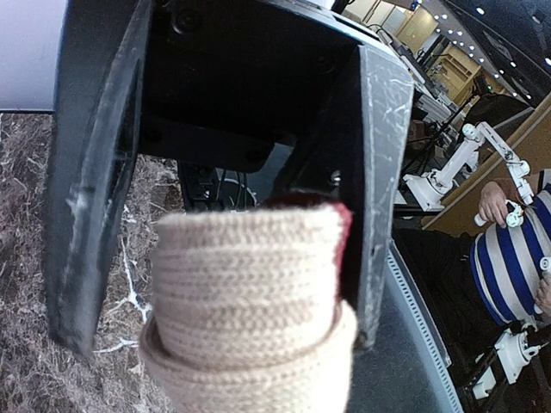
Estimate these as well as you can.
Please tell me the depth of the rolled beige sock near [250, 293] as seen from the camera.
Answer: 1.8 inches
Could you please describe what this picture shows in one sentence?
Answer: A dark gripper is around a rolled, ribbed beige knit item above a grey-brown marbled surface, with a person and white robotic arms in an indoor space at the right.
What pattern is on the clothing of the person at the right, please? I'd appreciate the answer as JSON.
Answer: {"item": "clothing", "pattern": "stripes"}
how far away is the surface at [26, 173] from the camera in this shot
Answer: 15.8 inches
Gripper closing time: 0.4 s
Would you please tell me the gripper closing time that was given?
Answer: 0.4 s
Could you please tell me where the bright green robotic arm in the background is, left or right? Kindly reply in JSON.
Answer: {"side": "right", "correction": "The robotic arm in the background is white, not bright green."}
